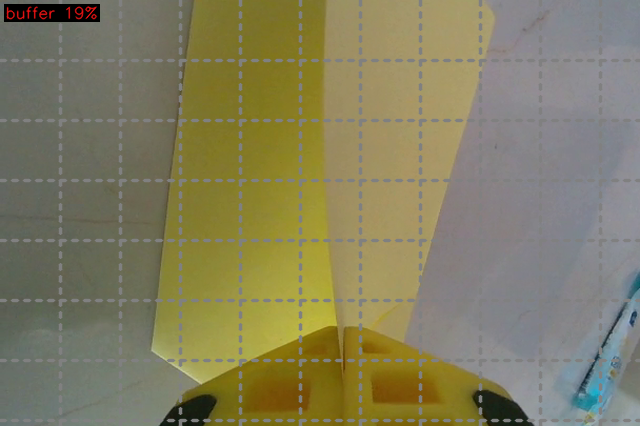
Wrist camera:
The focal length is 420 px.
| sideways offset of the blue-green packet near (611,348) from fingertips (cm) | right: 25.8 |
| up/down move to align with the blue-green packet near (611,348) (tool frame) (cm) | down: 22.9 |
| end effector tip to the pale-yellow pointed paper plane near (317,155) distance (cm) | 4.4 |
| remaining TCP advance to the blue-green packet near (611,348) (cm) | 22.1 |
